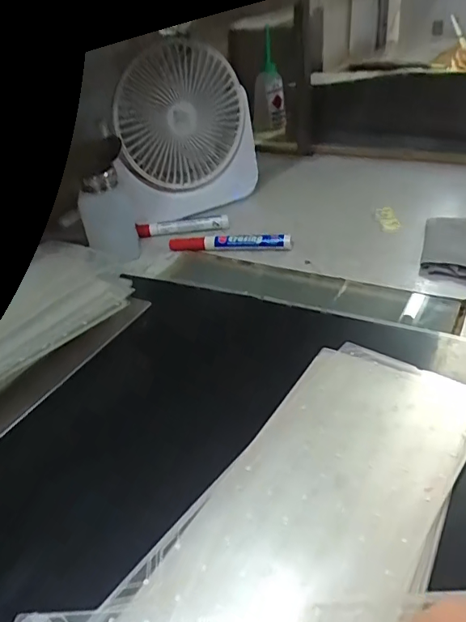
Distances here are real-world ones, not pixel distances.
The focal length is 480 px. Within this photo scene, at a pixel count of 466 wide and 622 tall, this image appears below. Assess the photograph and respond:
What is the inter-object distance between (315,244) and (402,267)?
10.6 cm

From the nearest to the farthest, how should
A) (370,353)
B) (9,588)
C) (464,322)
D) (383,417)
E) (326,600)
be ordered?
(326,600) < (9,588) < (383,417) < (370,353) < (464,322)

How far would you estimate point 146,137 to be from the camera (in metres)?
0.592

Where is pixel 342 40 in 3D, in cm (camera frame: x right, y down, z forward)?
(32.1, -79.0, 142.0)

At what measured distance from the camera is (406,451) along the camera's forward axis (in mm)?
293

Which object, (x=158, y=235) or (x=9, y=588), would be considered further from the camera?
(x=158, y=235)

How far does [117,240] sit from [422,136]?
52.2 centimetres

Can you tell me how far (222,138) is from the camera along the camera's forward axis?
2.027ft

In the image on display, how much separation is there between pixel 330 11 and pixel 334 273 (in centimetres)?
112.7

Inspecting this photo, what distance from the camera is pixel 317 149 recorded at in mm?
804

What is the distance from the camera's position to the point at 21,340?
37.3cm

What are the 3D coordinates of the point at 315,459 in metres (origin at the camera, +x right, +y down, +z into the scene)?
(0.050, 0.091, 0.298)

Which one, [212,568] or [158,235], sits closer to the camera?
[212,568]

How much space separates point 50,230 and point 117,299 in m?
0.318

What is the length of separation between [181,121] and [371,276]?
297 mm

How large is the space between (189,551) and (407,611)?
109 millimetres

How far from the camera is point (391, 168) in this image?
722 millimetres

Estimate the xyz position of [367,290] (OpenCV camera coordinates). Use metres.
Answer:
(0.128, -0.020, 0.460)

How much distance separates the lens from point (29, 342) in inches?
14.62

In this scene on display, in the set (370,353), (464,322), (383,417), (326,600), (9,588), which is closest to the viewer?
(326,600)

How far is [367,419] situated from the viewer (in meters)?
0.318

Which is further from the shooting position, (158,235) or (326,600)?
(158,235)

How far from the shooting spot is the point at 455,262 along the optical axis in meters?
0.467
